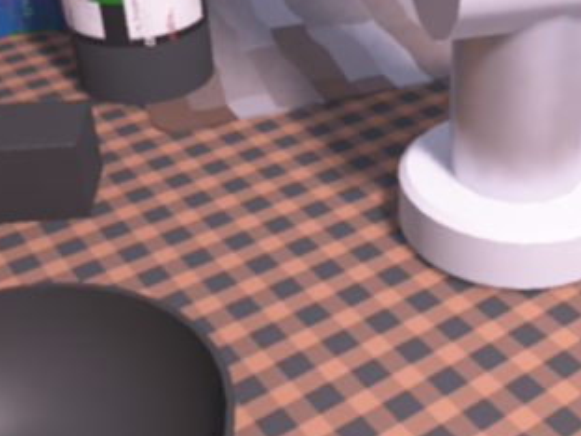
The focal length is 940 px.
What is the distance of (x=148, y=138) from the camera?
0.579 meters

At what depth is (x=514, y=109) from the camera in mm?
410

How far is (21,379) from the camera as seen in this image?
390 mm

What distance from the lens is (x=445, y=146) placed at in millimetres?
486

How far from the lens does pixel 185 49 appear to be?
1.973 feet

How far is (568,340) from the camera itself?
412 millimetres

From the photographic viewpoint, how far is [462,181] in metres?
0.453

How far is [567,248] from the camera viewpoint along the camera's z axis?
42.4 centimetres
